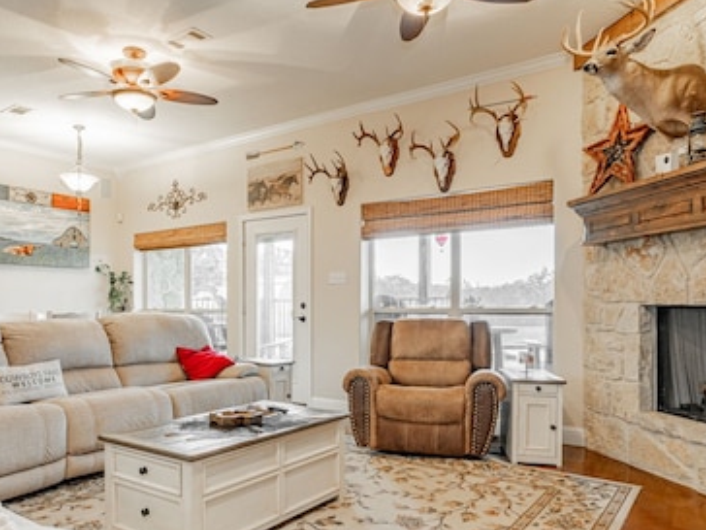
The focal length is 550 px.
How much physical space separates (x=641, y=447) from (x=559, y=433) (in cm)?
53

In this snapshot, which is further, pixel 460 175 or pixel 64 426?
pixel 460 175

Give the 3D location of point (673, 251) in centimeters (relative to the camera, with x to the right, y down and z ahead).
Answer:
(193, -7, 354)

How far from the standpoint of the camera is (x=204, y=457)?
83.4 inches

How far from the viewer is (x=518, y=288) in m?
4.69

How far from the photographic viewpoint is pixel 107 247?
7.10 meters

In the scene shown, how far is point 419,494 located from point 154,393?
1.83 meters

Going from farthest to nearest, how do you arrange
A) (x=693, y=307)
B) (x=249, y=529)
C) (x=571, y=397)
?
(x=571, y=397)
(x=693, y=307)
(x=249, y=529)

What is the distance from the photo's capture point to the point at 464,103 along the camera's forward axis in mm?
4854

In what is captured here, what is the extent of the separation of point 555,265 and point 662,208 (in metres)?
1.07

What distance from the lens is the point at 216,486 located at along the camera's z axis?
7.22 ft

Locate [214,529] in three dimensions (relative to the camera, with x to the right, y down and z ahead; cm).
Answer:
(-58, 110, 218)

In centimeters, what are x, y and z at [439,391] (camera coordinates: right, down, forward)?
(58, 87, 378)

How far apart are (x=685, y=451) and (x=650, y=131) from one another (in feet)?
6.46

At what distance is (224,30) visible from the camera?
12.5ft

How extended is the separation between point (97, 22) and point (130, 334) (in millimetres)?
2171

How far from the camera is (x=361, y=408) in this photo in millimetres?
3869

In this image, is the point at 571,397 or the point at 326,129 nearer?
the point at 571,397

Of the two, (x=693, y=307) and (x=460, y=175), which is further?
(x=460, y=175)

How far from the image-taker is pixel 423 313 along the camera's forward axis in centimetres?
506

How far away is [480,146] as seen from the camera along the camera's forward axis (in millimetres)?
4771

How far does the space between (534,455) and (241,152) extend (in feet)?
14.2

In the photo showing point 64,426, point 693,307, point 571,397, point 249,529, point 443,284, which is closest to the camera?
point 249,529
